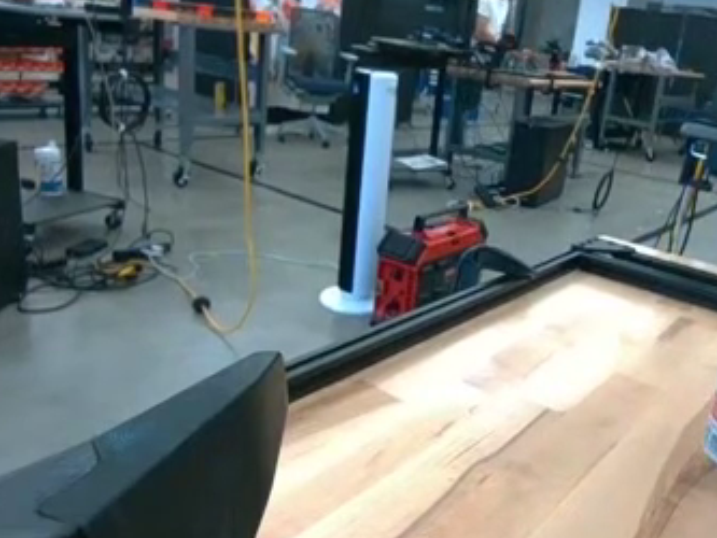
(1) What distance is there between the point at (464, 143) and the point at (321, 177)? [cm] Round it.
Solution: Estimated: 108cm.
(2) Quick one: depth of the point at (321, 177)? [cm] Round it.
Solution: Maybe 449cm.
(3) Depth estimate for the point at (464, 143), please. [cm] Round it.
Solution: Its depth is about 487cm.
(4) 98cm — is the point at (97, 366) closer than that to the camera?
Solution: no
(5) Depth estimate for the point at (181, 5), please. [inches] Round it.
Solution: That's 141in.
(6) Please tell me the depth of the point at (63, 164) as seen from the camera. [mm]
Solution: Roughly 3396mm.
